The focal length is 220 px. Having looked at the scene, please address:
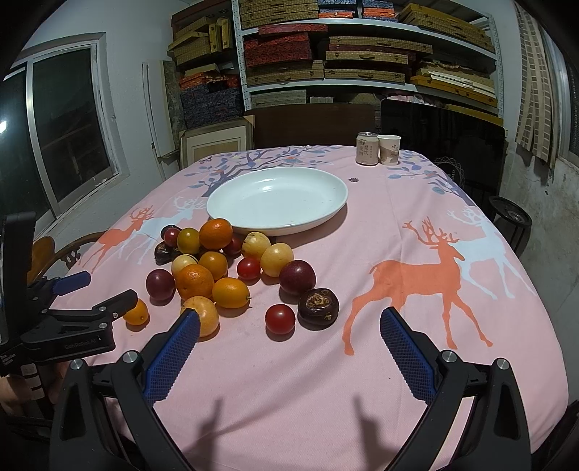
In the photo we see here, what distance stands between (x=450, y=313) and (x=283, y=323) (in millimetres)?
185

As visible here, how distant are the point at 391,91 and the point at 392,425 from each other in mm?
1659

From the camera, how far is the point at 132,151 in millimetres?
1161

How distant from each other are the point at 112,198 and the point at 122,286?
126.5cm

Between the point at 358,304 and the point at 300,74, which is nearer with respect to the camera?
the point at 358,304

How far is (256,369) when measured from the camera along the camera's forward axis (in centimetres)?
17.9

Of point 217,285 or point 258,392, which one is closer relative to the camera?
point 258,392

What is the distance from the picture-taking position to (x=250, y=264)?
0.27 meters

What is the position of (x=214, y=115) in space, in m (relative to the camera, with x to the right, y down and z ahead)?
(-0.615, -1.046, 1.482)

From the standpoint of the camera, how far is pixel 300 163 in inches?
24.36

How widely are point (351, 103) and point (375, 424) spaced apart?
1.54 metres

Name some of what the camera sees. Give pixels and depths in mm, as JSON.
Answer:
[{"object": "can", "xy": [366, 149], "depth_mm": 551}, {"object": "paper cup", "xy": [389, 149], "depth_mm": 545}]

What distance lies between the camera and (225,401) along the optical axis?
15.2cm

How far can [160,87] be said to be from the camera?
1173 millimetres

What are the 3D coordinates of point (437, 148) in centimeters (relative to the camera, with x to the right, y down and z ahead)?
(94.2, -63.6, 110.4)

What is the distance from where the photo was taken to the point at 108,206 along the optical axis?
1055 millimetres

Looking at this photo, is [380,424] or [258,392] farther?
[258,392]

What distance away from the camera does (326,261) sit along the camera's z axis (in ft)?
0.94
